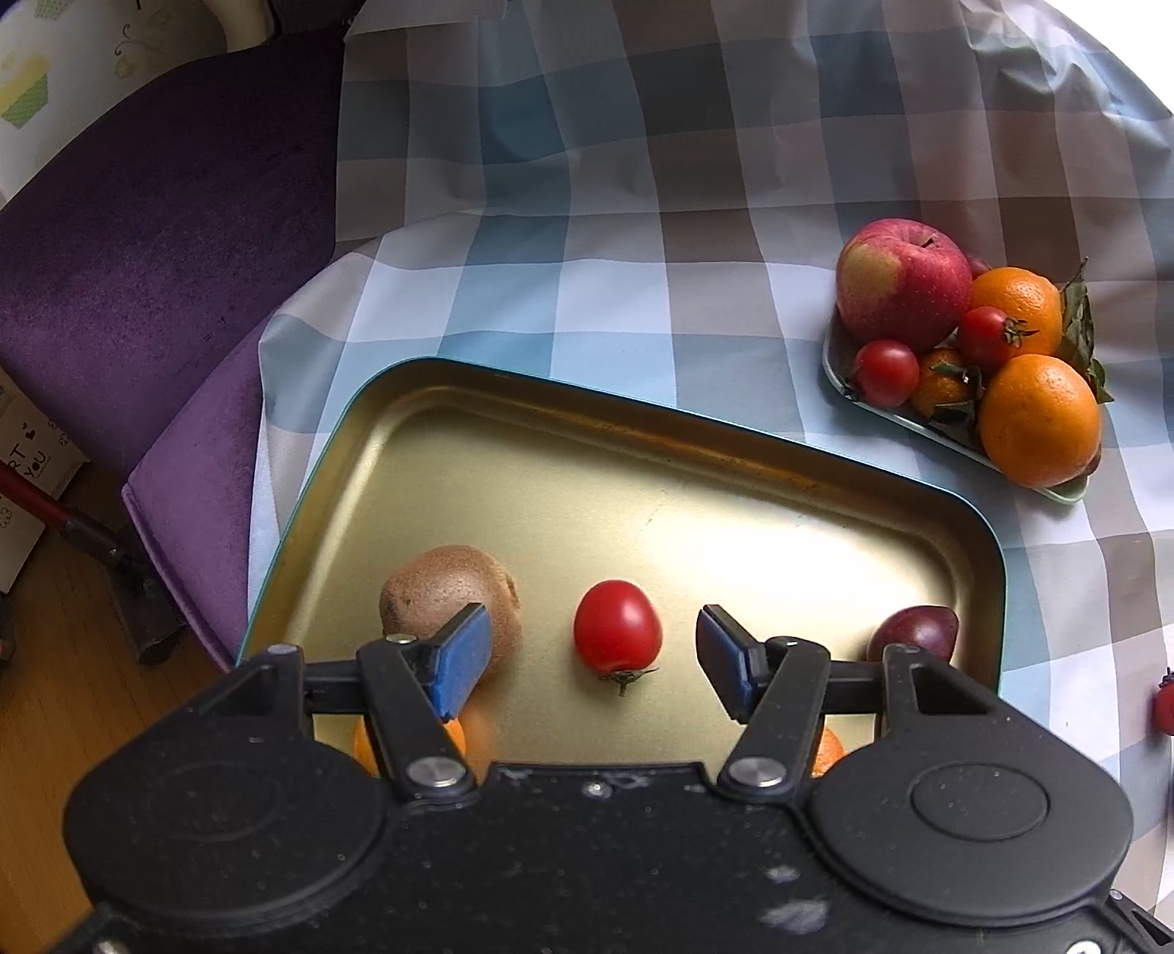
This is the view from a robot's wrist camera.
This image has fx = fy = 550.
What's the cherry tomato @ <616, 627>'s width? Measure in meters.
around 0.03 meters

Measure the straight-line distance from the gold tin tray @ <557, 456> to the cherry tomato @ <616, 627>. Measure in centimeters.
around 9 centimeters

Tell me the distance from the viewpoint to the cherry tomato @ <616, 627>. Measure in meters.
around 0.20 meters

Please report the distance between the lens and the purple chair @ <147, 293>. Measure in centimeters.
around 25 centimeters

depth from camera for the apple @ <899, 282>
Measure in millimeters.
around 225 millimeters

